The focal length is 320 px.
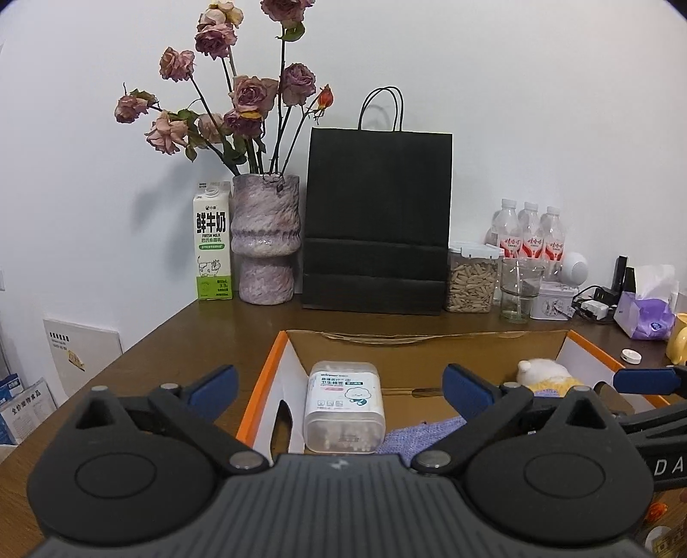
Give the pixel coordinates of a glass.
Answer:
(519, 290)

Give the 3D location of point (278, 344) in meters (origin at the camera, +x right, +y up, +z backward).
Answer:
(-0.054, -0.049, -0.269)

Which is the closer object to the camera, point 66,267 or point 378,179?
point 378,179

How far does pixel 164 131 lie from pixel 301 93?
22.3 centimetres

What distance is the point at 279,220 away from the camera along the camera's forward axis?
21.44 inches

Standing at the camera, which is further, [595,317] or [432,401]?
[595,317]

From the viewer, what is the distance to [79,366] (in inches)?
31.42

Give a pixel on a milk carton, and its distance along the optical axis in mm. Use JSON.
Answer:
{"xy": [212, 247], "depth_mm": 578}

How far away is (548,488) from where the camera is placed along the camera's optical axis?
42 mm

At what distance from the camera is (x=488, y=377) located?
1.039ft

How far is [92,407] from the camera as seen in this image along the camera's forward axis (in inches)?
2.74

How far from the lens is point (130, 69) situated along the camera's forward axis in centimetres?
56.4

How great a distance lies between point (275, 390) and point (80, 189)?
0.897m

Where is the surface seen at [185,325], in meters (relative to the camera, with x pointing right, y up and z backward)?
(-0.254, -0.062, -0.475)

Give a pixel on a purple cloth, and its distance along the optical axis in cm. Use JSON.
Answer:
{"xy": [422, 432], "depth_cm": 23.1}

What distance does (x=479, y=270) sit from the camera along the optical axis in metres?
0.551

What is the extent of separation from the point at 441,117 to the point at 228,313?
0.575 metres

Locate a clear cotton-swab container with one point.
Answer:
[343, 412]

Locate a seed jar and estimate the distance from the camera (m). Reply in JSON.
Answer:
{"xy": [469, 279], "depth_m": 0.556}

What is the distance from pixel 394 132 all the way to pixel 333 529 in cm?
56.4

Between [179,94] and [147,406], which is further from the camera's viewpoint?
[179,94]

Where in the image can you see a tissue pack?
(648, 309)

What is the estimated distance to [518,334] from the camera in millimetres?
308
